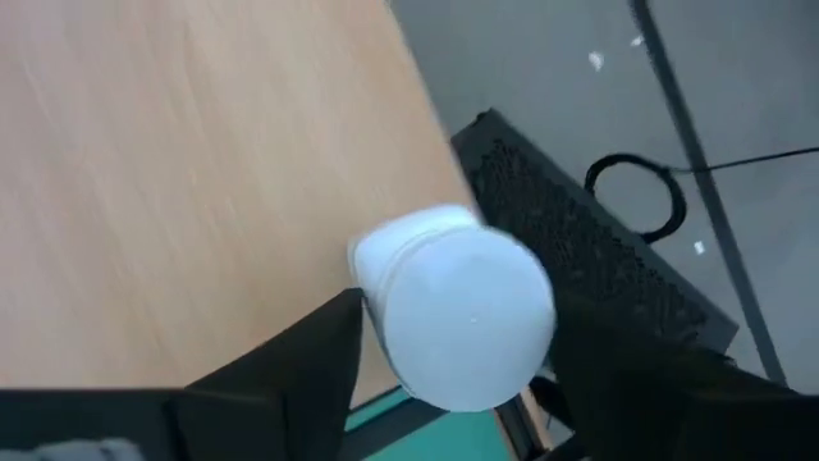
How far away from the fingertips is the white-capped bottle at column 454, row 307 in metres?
0.017 metres.
